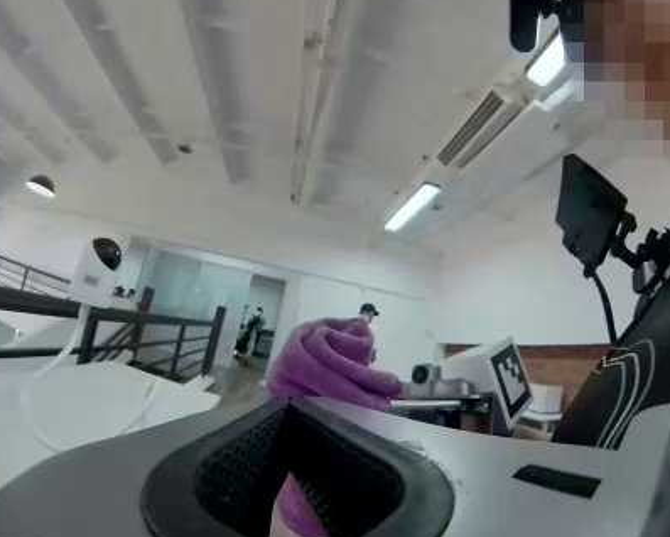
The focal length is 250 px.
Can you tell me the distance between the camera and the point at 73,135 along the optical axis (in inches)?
121.56

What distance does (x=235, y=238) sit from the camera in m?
4.573

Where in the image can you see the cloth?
[328,358]

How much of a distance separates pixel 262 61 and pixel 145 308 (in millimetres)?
4257

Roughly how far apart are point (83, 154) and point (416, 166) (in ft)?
21.853

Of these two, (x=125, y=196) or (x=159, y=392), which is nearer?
(x=159, y=392)

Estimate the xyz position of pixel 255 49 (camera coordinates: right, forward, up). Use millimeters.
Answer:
(-749, 2167, 2372)

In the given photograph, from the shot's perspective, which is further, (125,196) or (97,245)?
(125,196)

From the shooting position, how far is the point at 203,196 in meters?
4.573

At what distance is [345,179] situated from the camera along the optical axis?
162.08 inches

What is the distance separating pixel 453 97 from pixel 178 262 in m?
6.537

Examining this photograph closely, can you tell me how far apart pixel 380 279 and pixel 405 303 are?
656mm

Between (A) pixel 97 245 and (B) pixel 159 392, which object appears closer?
(A) pixel 97 245

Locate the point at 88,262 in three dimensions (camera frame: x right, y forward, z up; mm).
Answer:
(-409, 308, 12)

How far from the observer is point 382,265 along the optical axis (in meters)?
4.915

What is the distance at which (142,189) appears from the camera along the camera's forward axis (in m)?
4.296

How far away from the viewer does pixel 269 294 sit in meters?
6.521

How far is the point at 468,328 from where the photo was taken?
3.886 m
